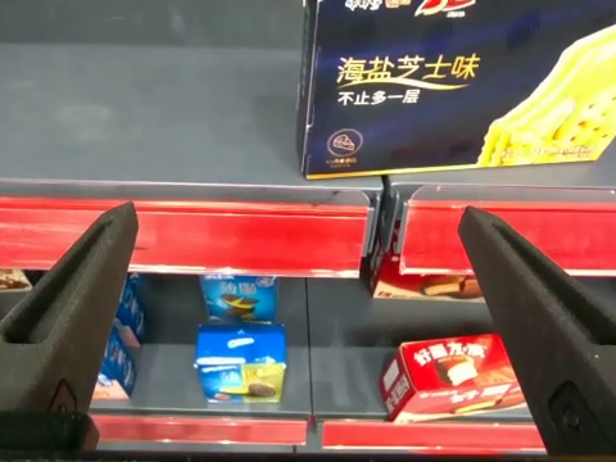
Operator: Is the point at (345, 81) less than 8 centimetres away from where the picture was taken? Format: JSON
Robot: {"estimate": false}
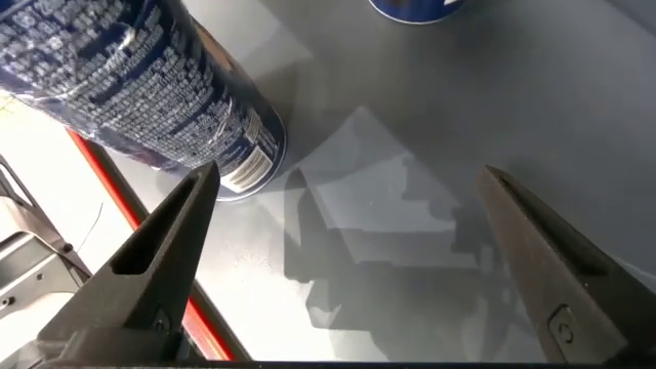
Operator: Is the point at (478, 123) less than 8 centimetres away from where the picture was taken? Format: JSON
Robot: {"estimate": false}
